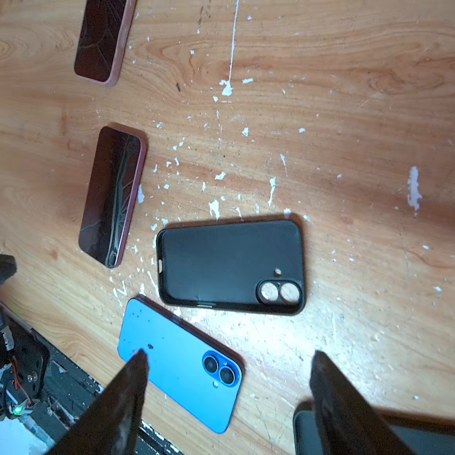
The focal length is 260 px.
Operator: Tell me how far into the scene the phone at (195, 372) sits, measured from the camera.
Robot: 249 millimetres
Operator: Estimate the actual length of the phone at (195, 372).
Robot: 146 millimetres
